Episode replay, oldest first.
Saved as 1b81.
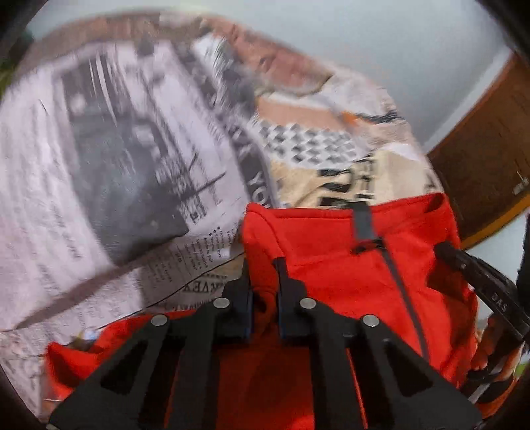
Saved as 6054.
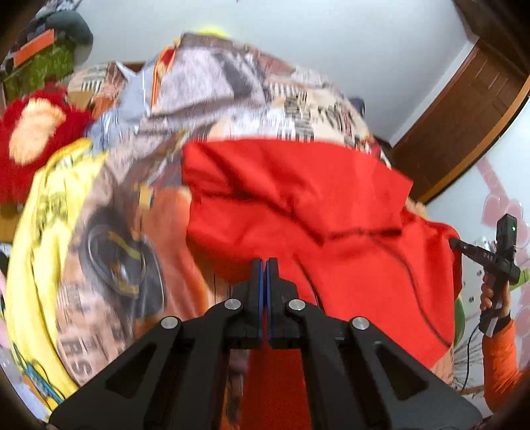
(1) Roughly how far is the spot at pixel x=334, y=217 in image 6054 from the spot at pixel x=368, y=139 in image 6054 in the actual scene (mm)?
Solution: 512 mm
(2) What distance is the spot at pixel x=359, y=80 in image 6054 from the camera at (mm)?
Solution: 1290 mm
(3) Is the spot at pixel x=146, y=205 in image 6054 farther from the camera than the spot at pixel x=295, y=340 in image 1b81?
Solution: Yep
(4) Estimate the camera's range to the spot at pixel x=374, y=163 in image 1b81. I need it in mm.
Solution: 184 mm
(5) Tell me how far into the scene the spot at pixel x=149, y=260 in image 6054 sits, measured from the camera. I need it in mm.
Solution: 188 mm
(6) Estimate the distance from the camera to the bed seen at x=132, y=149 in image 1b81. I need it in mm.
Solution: 98 mm
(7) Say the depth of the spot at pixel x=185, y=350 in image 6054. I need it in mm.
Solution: 59 mm
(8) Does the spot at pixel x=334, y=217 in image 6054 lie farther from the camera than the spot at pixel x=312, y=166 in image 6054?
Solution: Nope
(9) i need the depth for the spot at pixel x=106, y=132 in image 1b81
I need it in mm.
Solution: 87 mm
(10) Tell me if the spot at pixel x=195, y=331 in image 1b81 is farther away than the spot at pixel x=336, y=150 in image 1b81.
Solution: Nope
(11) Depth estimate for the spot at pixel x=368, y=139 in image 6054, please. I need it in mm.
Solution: 615 mm
